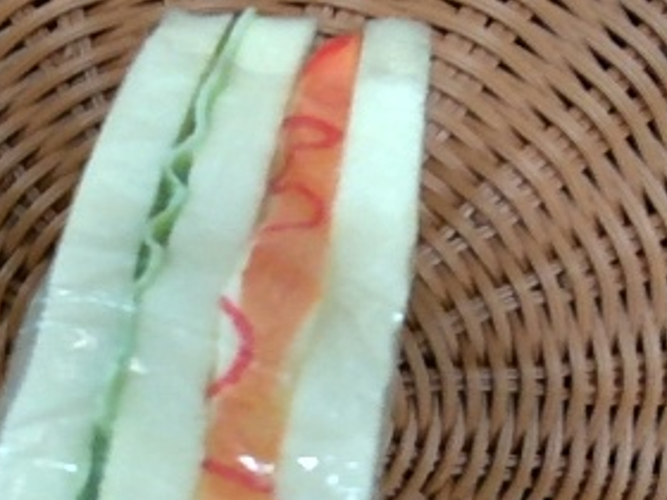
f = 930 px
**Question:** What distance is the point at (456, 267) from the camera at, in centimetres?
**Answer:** ~19.1 centimetres

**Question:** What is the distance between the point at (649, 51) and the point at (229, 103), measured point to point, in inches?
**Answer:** ~3.3 inches

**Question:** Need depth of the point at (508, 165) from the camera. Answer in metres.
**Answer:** ~0.188 metres

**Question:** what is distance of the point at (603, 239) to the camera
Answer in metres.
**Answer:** ~0.192 metres

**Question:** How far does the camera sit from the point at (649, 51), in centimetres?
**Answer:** ~18.5 centimetres

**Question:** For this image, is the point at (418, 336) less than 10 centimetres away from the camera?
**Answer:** No

